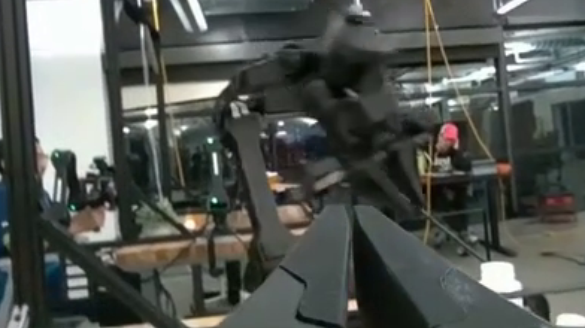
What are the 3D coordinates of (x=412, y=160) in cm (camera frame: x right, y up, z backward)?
(13.5, 0.5, -54.3)

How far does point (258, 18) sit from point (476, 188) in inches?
106.57

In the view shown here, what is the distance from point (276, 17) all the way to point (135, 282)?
3755mm

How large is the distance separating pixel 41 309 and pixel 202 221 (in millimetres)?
1276

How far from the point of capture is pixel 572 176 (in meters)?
4.582

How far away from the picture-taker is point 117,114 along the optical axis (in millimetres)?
2404

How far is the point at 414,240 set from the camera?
0.280 feet

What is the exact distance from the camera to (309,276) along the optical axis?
73mm

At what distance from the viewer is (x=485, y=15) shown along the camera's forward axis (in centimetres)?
483.4

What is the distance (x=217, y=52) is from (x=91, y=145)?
1.579 metres

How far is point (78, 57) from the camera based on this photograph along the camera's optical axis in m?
4.205

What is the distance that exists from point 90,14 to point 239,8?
1431mm

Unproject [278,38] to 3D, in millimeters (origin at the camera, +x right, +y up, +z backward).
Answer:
(-139, 1287, -4952)

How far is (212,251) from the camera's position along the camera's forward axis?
5.891 ft

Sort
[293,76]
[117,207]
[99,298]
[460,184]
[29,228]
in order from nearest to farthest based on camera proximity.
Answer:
[293,76]
[29,228]
[99,298]
[117,207]
[460,184]

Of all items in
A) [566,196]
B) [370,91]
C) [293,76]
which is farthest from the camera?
[566,196]

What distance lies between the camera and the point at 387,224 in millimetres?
94

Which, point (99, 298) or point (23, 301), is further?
point (99, 298)

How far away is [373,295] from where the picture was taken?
0.086 m

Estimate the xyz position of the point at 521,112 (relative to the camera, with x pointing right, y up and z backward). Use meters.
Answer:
(2.272, 0.511, -4.714)

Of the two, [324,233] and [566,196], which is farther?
[566,196]

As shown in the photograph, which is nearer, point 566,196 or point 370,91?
point 370,91

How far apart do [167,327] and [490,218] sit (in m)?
3.739
